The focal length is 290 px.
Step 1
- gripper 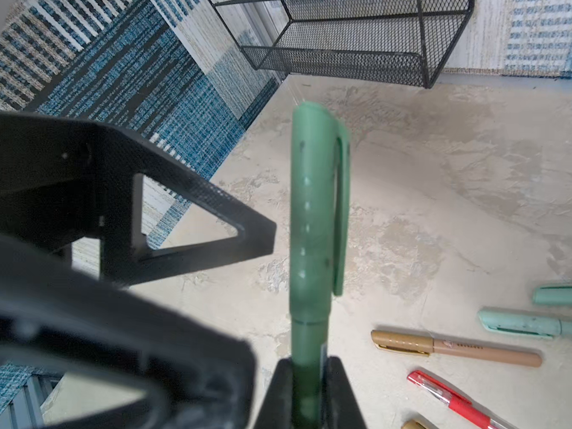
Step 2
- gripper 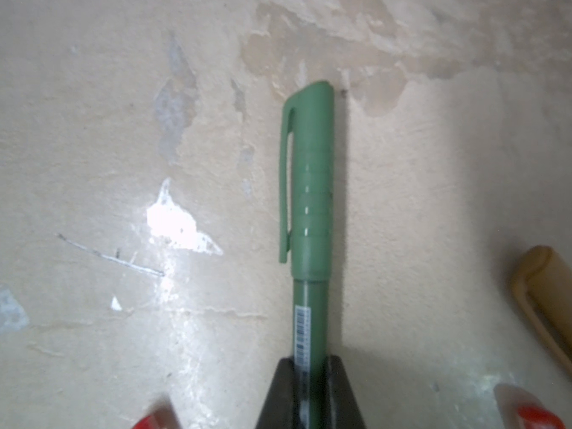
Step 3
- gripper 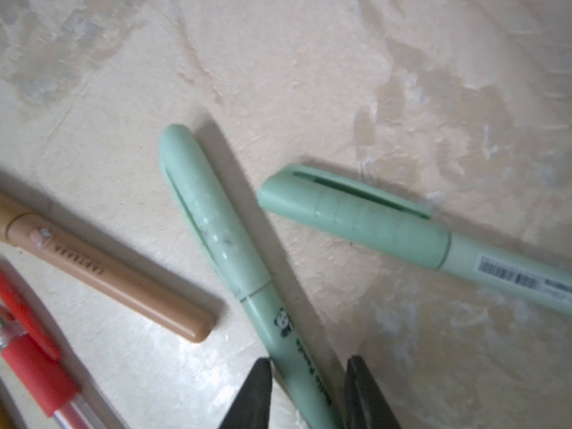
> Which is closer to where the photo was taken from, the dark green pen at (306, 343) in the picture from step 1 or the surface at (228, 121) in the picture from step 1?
the dark green pen at (306, 343) in the picture from step 1
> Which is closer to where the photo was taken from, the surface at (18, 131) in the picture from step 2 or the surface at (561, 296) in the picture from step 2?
the surface at (561, 296) in the picture from step 2
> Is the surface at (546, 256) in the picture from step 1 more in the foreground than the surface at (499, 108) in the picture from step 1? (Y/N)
Y
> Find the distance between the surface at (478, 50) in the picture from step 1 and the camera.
38.6 cm
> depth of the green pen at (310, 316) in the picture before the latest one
8.7 cm
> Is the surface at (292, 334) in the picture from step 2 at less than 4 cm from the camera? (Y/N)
N
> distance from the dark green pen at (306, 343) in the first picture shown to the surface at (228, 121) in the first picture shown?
61.2 cm
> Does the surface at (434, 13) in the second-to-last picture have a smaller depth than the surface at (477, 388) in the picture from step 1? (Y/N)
Y
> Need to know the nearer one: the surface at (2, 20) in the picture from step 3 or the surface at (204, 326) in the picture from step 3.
the surface at (204, 326) in the picture from step 3
